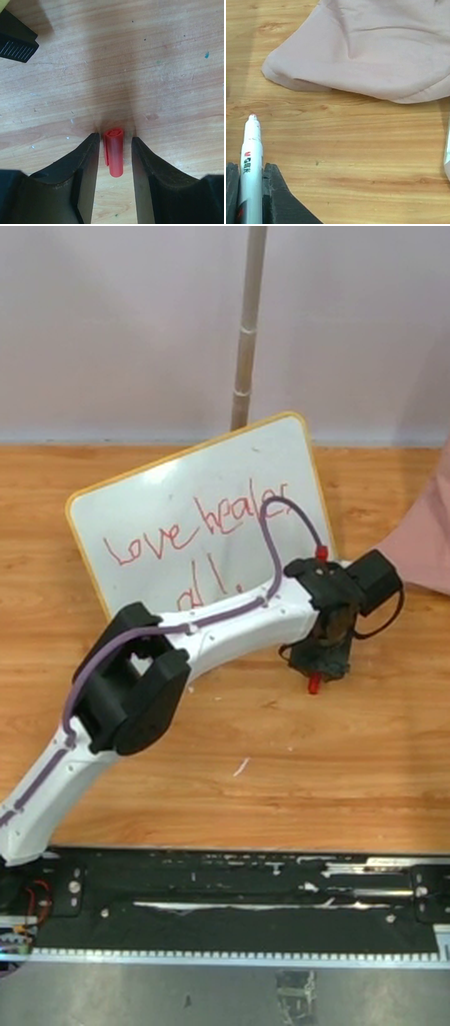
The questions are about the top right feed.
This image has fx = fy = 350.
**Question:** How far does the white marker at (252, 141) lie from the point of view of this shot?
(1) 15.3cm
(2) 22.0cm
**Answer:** (1)

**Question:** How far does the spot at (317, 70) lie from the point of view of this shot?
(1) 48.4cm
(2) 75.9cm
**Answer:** (1)

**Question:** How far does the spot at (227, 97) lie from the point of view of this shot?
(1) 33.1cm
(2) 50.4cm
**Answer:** (2)

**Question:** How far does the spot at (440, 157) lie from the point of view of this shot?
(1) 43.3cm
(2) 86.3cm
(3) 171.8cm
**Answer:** (1)

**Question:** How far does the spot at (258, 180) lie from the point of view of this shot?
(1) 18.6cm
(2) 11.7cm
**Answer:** (2)

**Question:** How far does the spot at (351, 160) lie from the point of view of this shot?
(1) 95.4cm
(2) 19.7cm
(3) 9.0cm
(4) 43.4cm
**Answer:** (4)

